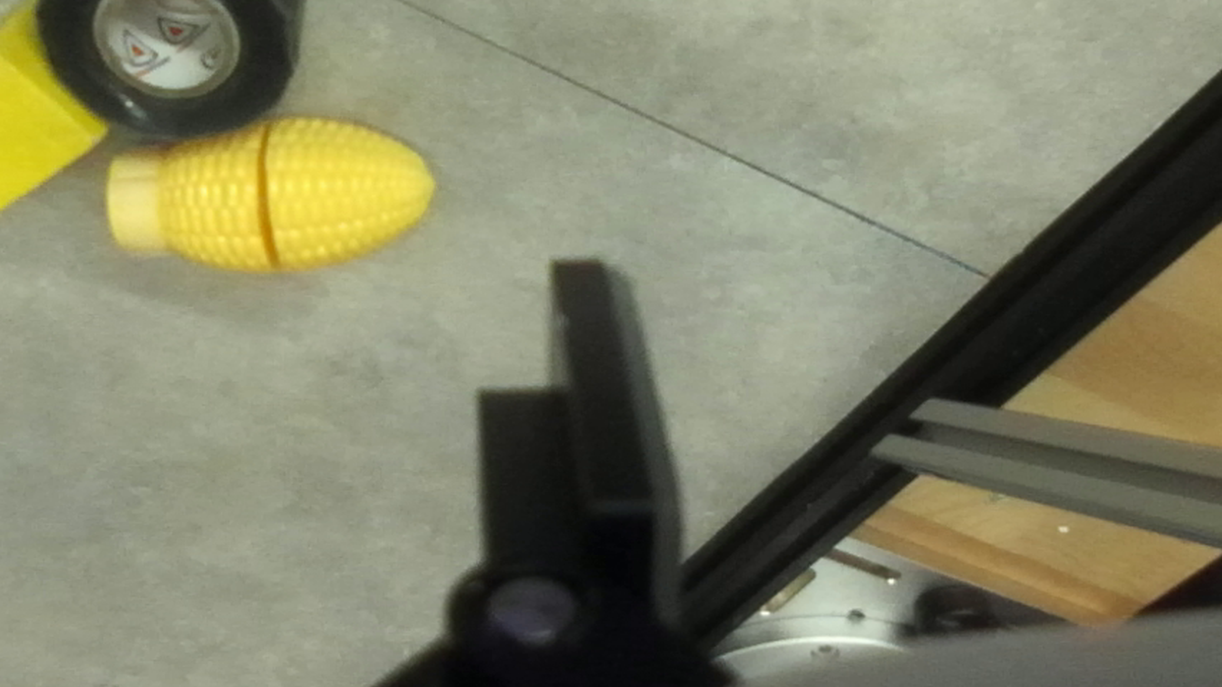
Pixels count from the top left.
**From this photo, how wide is the toy corn? No need to be exact.**
Around 4 centimeters across.

**Tell me the actual length of the toy corn. No need to be exact.**
Around 8 centimeters, longest side.

**Tell me how far into the scene the toy corn sits, measured from the camera. No need to be exact.**
The toy corn sits about 36 centimeters away.

